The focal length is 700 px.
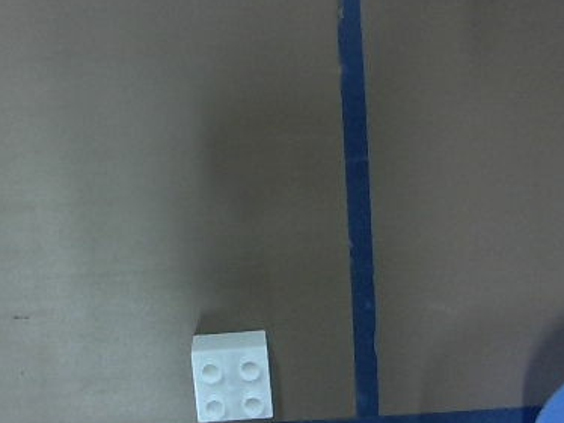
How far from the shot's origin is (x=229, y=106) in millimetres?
286

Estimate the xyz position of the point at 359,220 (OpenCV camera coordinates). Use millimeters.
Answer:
(32, 4, 299)

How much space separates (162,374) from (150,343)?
0.59 inches

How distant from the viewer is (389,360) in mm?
313

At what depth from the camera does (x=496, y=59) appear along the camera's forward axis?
11.42 inches

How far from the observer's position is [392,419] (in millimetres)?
319

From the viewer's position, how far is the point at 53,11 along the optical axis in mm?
274

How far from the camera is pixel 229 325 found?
30.5cm

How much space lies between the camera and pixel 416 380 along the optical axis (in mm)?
315

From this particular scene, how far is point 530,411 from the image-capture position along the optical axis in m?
0.321

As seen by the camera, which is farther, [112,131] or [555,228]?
[555,228]

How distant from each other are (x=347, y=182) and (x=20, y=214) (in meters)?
0.139

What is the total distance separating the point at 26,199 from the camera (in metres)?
0.288

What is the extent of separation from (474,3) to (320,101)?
0.071 meters

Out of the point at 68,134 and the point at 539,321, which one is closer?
the point at 68,134

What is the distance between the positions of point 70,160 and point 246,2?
0.097 meters

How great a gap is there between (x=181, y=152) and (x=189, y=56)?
4.0cm

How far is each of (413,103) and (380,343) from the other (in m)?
0.105

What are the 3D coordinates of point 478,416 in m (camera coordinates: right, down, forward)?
(0.087, 0.091, 0.321)

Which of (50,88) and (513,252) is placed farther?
(513,252)

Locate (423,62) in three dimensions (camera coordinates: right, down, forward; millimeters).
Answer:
(57, -60, 288)
